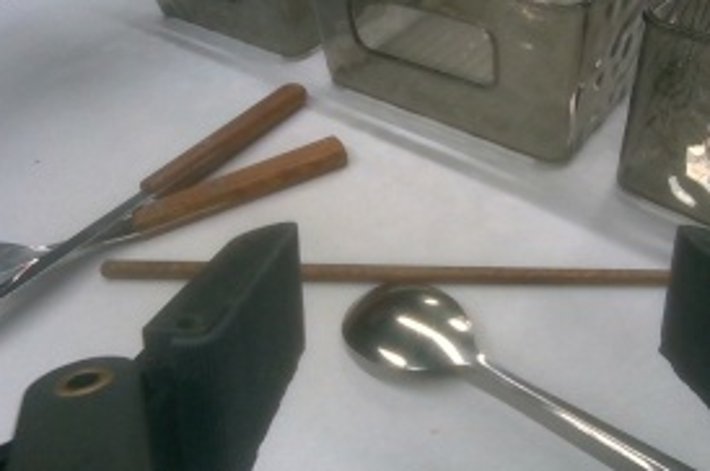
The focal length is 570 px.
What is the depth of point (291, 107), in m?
0.301
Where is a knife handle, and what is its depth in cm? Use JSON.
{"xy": [193, 164], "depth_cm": 26.6}
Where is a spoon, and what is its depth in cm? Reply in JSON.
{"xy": [408, 327], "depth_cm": 20.4}
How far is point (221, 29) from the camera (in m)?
0.376
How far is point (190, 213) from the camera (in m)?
0.250
